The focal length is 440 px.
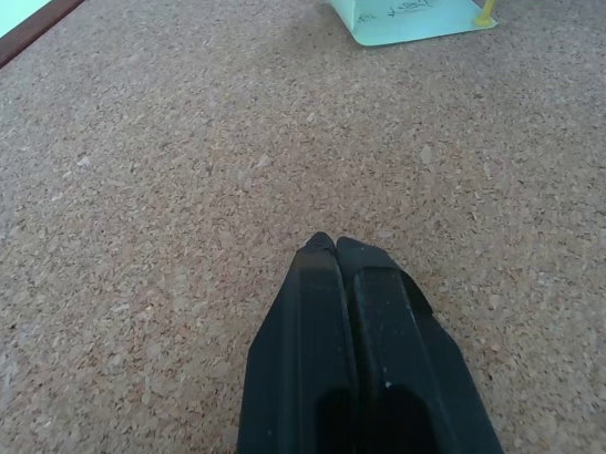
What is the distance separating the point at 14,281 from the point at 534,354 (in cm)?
12.5

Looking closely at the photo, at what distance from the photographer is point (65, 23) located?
0.708ft

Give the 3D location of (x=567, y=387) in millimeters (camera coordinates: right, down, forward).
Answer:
(51, 31, 84)

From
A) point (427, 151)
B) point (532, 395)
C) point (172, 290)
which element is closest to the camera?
point (532, 395)

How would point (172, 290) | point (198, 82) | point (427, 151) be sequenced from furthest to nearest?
point (198, 82)
point (427, 151)
point (172, 290)

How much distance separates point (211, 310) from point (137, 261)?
26 millimetres

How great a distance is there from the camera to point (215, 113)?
0.15 metres

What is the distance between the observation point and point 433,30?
17.4 centimetres

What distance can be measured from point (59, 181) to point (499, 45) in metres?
0.17

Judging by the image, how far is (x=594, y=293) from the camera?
0.314ft

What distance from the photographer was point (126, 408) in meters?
0.09

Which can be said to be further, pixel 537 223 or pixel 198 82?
pixel 198 82

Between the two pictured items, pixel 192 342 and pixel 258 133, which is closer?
pixel 192 342

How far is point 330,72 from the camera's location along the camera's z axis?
6.38 inches

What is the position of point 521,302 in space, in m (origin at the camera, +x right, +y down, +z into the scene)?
(0.048, 0.017, 0.096)

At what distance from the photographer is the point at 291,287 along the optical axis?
82 millimetres

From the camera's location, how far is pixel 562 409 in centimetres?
8.2

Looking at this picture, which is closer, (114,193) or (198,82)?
(114,193)

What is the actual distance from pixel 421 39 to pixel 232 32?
0.270 feet

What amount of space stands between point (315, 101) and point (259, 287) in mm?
76

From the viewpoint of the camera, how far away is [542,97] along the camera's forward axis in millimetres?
141

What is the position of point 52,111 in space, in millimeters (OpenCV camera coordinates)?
(-96, -45, 163)

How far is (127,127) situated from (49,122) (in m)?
0.03
